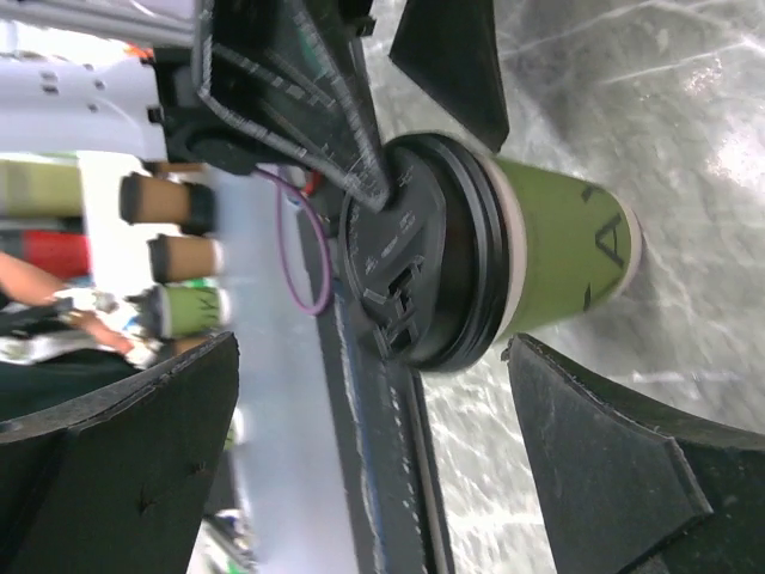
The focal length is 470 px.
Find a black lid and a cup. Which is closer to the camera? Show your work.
Black lid: at (426, 262), depth ≈ 15.2 cm
Cup: at (179, 257), depth ≈ 73.6 cm
Comparison: 15.2 < 73.6
Answer: black lid
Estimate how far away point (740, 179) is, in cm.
18.2
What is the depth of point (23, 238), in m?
2.028
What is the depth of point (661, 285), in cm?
20.9
